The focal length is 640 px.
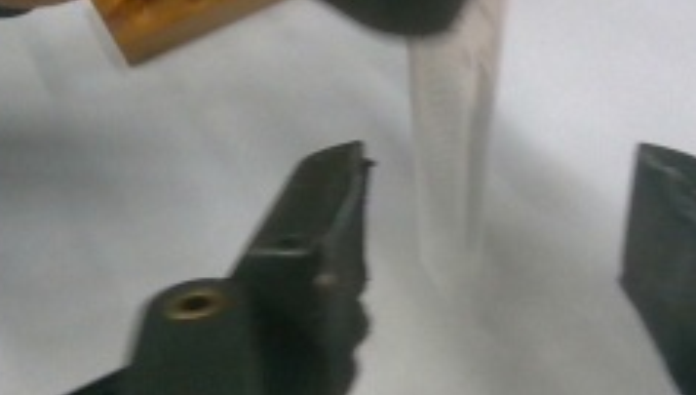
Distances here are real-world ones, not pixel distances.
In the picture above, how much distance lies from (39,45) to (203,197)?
0.512ft

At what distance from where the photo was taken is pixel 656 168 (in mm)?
89

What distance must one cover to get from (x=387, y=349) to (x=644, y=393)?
8.4cm

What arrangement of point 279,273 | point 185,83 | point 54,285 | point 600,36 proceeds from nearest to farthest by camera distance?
1. point 279,273
2. point 54,285
3. point 600,36
4. point 185,83

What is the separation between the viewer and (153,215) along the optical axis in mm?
271

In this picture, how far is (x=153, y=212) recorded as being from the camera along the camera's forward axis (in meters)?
0.272

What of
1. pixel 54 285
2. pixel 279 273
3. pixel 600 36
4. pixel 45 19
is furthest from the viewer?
pixel 45 19

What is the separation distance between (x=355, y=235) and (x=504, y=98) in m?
0.208

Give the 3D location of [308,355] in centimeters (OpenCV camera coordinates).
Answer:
(-0.4, 1.9, 8.0)

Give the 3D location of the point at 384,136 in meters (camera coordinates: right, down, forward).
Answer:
(0.017, -0.027, 0.277)

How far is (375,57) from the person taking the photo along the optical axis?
31.0 centimetres

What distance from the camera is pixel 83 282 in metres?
0.255

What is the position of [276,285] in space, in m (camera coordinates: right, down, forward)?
(-0.008, 0.010, 0.077)

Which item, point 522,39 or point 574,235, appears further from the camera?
point 522,39

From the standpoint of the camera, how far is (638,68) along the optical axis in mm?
275

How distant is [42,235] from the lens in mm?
273

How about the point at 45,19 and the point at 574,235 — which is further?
the point at 45,19

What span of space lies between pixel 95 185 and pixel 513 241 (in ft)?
0.581

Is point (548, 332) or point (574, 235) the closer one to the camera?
point (548, 332)

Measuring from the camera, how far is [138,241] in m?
0.264

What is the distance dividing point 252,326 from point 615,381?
157 mm

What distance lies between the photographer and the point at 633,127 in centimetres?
25.6

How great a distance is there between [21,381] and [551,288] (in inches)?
7.20
